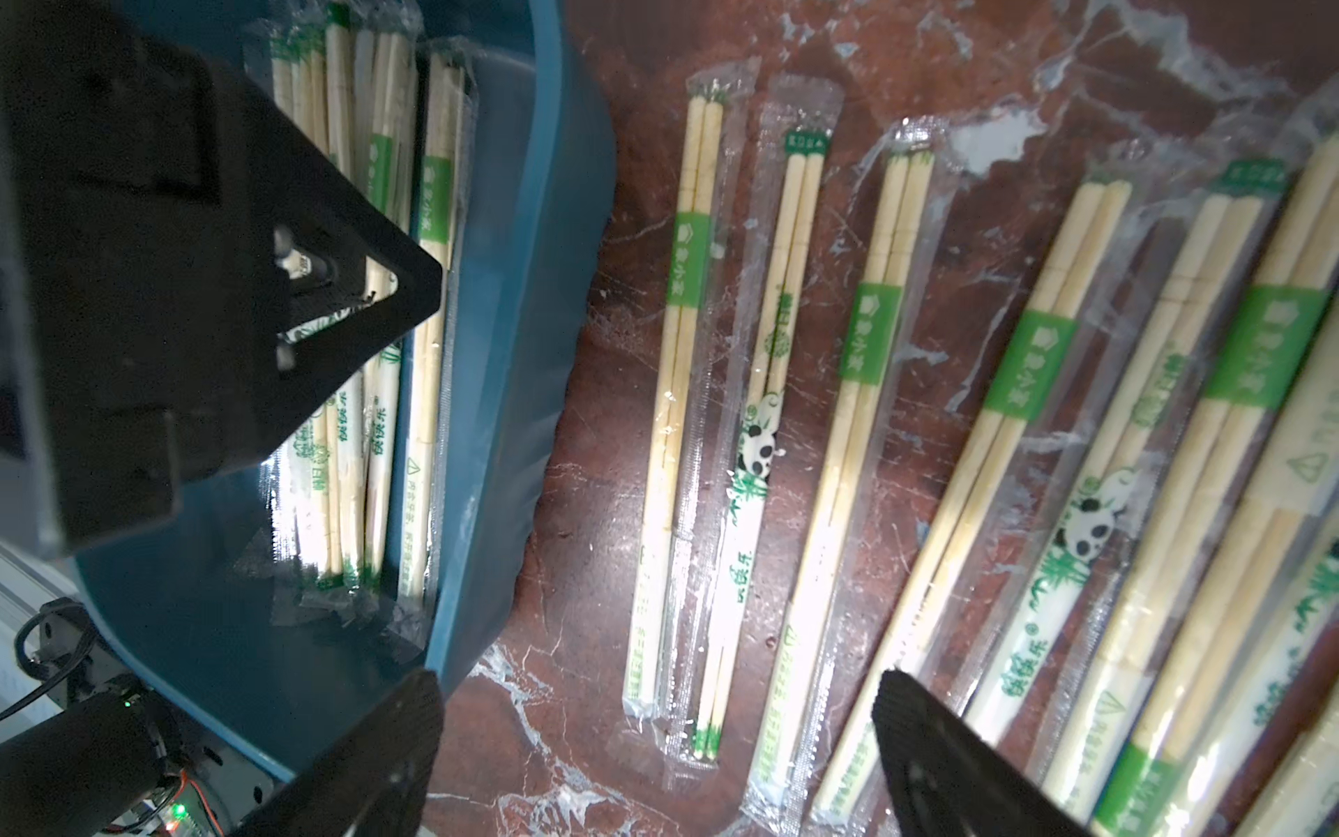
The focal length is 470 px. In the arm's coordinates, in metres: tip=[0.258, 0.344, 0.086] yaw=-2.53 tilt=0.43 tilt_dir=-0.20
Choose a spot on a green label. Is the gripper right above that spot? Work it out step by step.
Green label: at (1034, 356)
Going straight down, the gripper lands at: (720, 544)
Offset right in the picture ≈ 0.084 m
Offset up in the picture ≈ 0.062 m
Picture right, in the arm's axes = (cos(yaw), sin(yaw)) = (cos(-2.53), sin(-2.53)) = (-0.819, -0.574)
Picture up, in the arm's axes = (-sin(yaw), cos(yaw)) = (0.574, -0.819)
Move = offset right × picture right + offset up × picture up = 0.084 × (-0.819, -0.574) + 0.062 × (0.574, -0.819) = (-0.033, -0.099) m
New position = tip + move = (0.258, 0.344) + (-0.033, -0.099) = (0.225, 0.245) m
Length of the move = √((-0.033)² + (-0.099)²) = 0.104 m
Lined up (within 0.02 m)? 0.104 ≥ 0.02, so no
